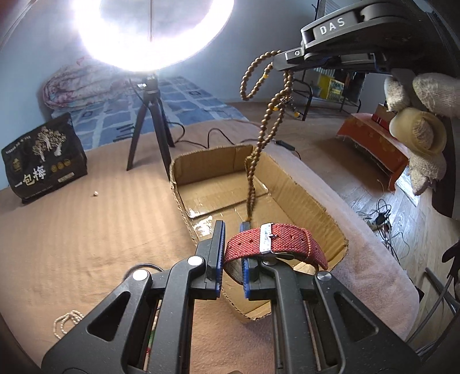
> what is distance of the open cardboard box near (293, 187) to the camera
27.2 cm, roughly.
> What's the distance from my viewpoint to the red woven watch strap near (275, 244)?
Estimated at 7.7 cm.
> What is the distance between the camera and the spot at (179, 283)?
About 6.1 cm.
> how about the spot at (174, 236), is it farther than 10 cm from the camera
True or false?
True.
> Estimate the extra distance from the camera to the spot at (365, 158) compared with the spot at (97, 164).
I'd say 88.8 cm.
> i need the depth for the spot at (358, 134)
The depth is 116.3 cm.
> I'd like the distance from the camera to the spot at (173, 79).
Looks like 112.9 cm.
